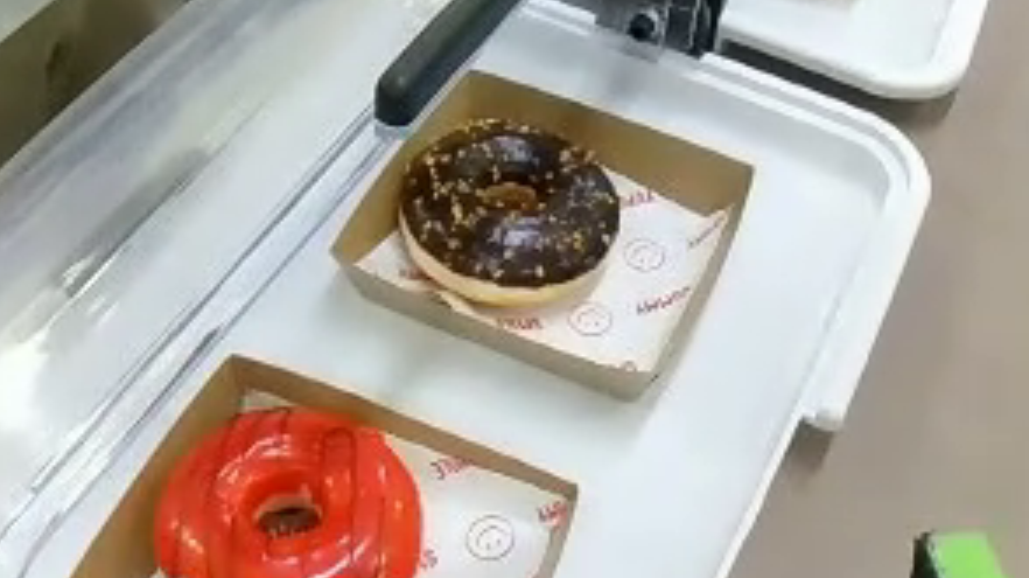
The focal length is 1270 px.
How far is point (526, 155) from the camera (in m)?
0.543
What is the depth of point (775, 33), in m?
0.619
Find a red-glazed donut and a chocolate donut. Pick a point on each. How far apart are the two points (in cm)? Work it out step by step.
Red-glazed donut: pixel (295, 509), depth: about 43.1 cm
Chocolate donut: pixel (505, 204), depth: about 52.4 cm
Gap across the image: about 13.1 cm
Depth gap = 52.4 - 43.1 = 9.3 cm
Distance = sqrt(gap across the image^2 + depth gap^2) = sqrt(13.1^2 + 9.3^2) = 16.1 cm
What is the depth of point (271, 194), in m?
0.315
